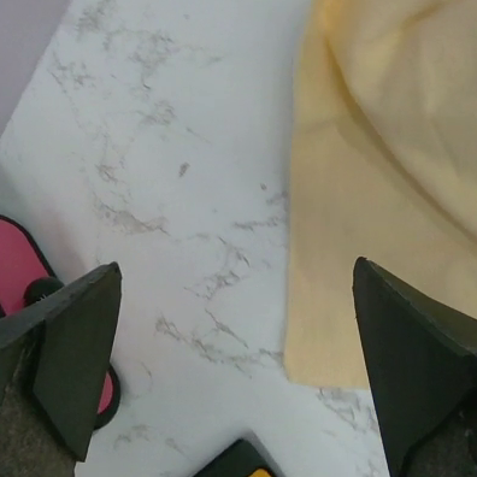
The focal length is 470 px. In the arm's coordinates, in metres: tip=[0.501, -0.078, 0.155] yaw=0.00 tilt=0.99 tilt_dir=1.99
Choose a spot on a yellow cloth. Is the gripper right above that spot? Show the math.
Yellow cloth: pixel (457, 136)
Where the gripper would land: (365, 245)
Offset right in the picture ≈ 0.051 m
Offset up in the picture ≈ 0.053 m
Picture right, in the arm's axes = (cos(yaw), sin(yaw)) = (cos(0.00), sin(0.00)) = (1.000, 0.000)
Picture up, in the arm's axes = (-sin(yaw), cos(yaw)) = (0.000, 1.000)
Move = offset right · picture right + offset up · picture up = 0.051 · (1.000, 0.000) + 0.053 · (0.000, 1.000) = (0.051, 0.053) m
Target = tip + move = (0.501, -0.078) + (0.051, 0.053) = (0.552, -0.025) m
Length of the move = √(0.051² + 0.053²) = 0.074 m
Lined up (within 0.02 m)? 0.074 ≥ 0.02, so no
